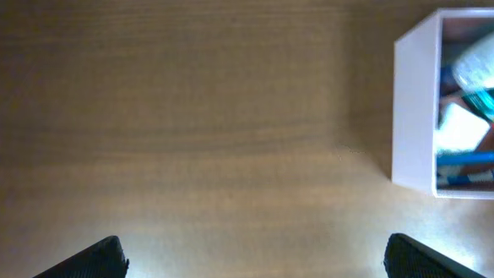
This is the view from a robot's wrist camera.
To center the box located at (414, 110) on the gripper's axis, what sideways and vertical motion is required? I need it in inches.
Right: 7.2 inches, down: 0.9 inches
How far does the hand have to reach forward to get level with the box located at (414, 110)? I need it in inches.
9.4 inches
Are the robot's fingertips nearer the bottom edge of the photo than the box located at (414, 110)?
Yes
